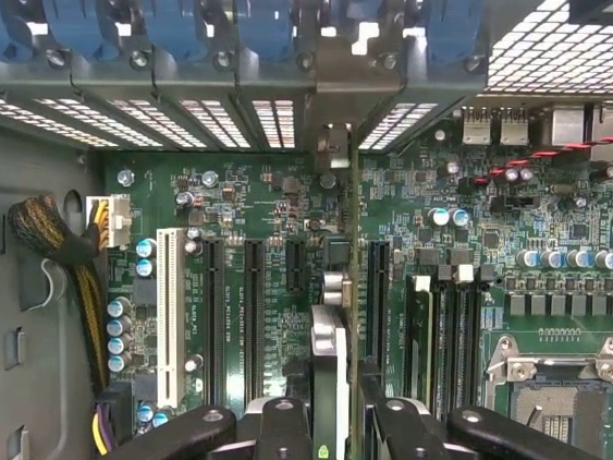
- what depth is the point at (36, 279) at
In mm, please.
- The camera is 168 mm from the point at (36, 279).
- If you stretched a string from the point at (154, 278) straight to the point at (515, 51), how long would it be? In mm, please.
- I get 180 mm.
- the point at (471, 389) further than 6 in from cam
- yes
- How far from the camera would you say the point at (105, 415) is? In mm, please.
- 194 mm from the camera.
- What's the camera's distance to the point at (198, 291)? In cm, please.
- The depth is 21.6 cm.
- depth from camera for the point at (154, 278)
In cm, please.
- It's roughly 21.1 cm from the lens.
